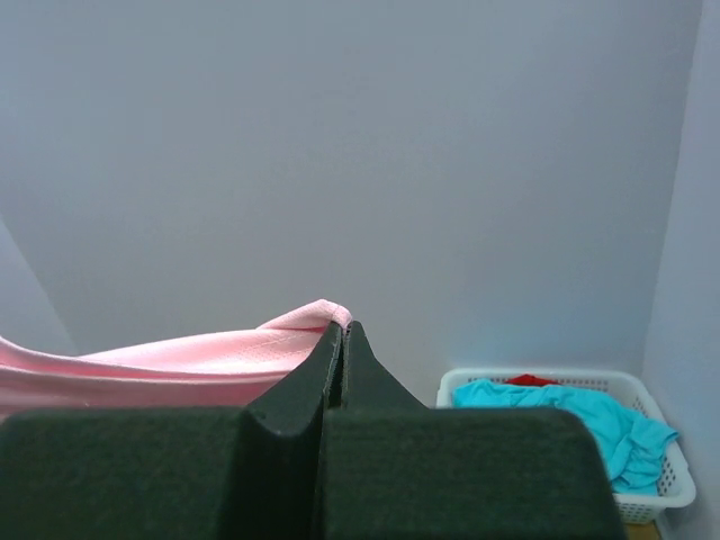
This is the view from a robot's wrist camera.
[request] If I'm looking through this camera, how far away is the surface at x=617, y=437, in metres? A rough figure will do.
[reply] 0.68
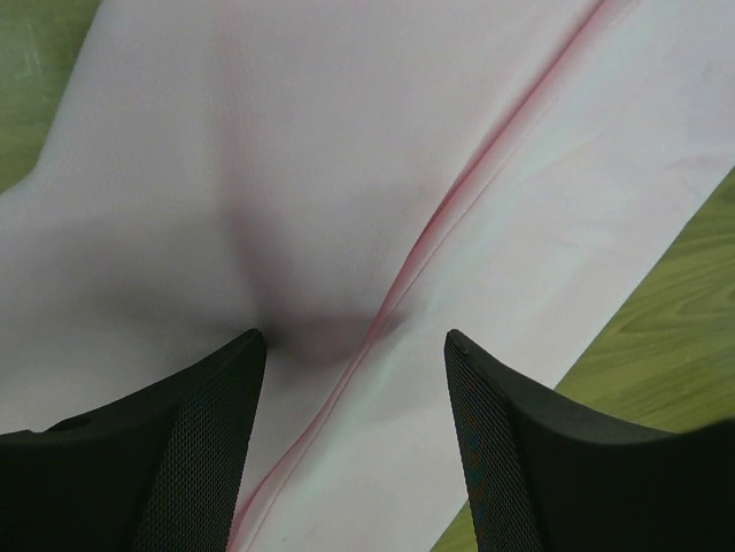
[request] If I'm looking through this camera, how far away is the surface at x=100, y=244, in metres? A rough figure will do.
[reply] 0.12
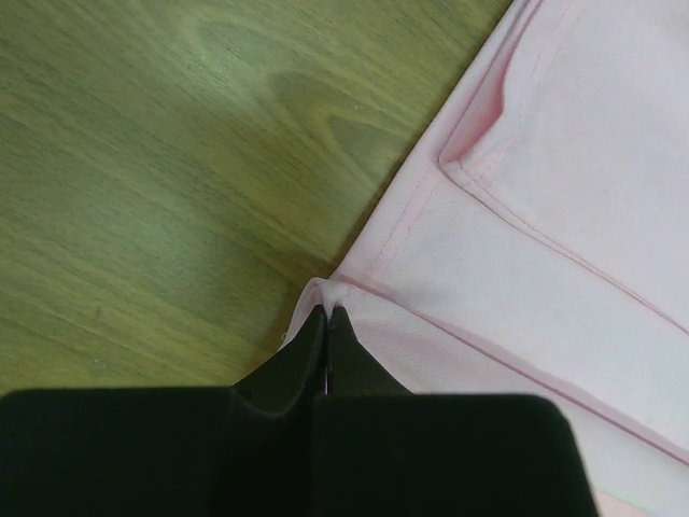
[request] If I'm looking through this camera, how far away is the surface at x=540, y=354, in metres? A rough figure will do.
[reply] 0.19
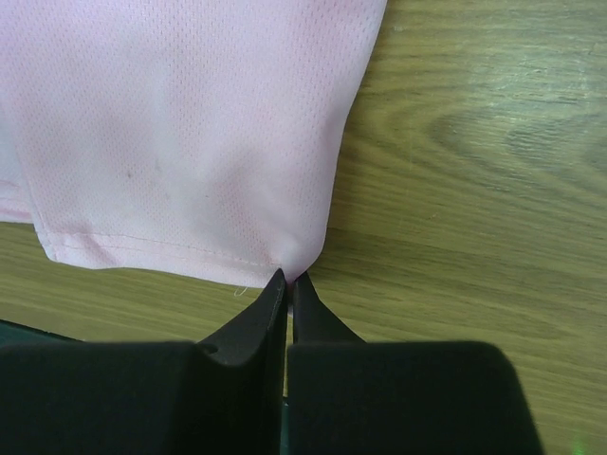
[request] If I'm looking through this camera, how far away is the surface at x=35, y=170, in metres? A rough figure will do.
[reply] 0.13
